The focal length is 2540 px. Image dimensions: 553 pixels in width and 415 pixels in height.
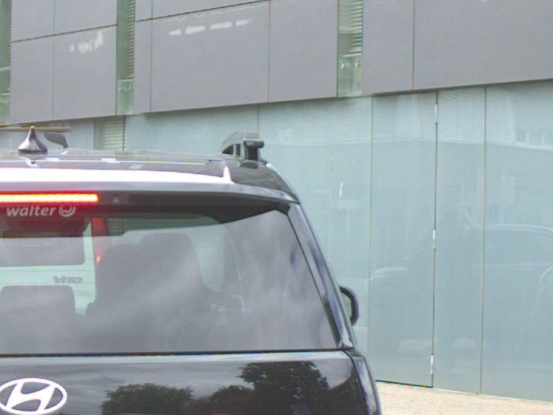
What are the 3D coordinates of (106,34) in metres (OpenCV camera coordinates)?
(-2.09, -2.11, 31.18)

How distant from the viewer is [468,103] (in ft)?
78.0

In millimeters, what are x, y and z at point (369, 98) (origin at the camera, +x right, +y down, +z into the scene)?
(917, -1070, 25159)

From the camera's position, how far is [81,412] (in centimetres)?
559

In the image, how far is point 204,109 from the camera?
2841cm

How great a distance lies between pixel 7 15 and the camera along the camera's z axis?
34121mm

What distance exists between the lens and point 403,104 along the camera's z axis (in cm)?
2457

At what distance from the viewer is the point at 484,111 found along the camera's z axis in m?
23.2

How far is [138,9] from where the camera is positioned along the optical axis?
30.3m

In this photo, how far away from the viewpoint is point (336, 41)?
25563mm

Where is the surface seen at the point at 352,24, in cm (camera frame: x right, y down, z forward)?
(75, -180, 2523)

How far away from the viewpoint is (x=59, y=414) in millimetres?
5909
